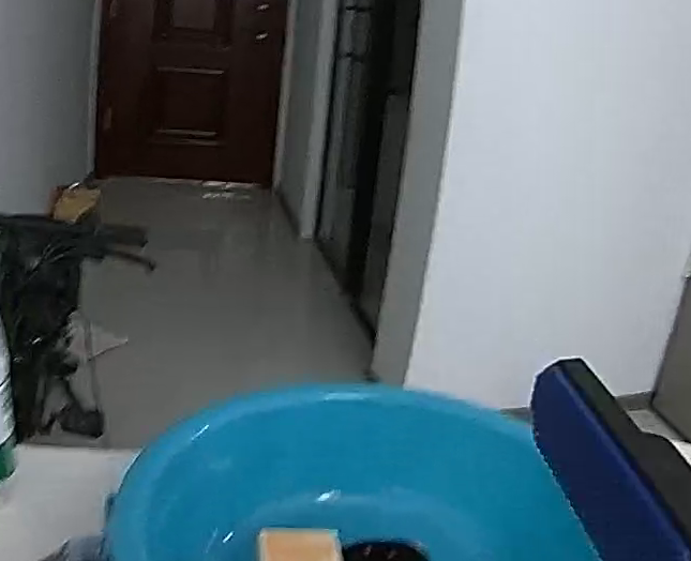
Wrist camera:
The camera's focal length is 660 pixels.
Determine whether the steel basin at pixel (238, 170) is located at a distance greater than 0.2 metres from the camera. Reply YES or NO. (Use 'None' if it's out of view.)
None
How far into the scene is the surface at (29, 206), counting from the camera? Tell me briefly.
Depth: 2.42 metres.
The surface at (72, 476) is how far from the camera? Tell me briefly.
Around 0.53 metres.
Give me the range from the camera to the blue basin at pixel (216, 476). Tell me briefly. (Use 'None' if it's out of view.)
It's 0.48 metres away.
